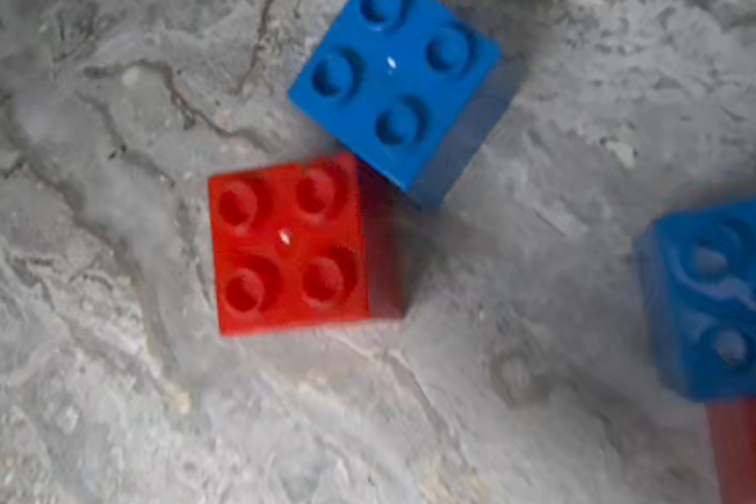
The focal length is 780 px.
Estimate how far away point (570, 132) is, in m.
0.182
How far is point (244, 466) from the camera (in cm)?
19.5
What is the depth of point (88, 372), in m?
0.206
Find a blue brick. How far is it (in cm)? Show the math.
Position in the image: (405, 81)
Endpoints: (357, 154), (453, 15)
Span in the image = √((453 - 357)² + (154 - 15)²) = 169 px
Physical span ≈ 3.1 cm
Depth = focal length · physical span / span in the image = 780 · 3.1 / 169 = 14.3 cm
